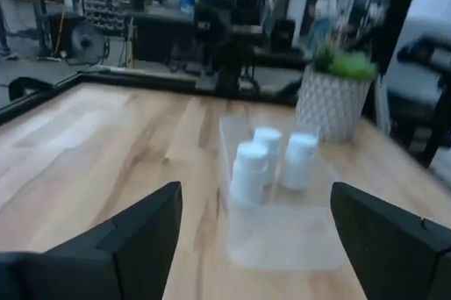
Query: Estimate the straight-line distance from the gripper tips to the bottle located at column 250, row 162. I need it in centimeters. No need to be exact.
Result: Roughly 23 centimeters.
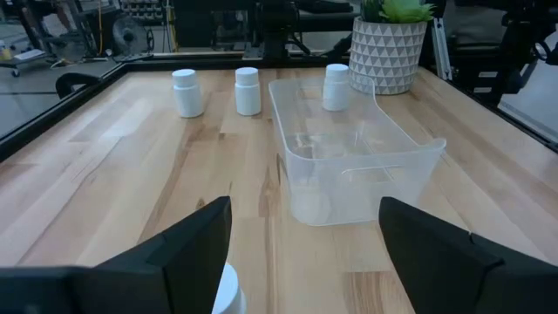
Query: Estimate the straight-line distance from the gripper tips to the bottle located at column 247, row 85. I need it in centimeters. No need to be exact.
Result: Roughly 40 centimeters.
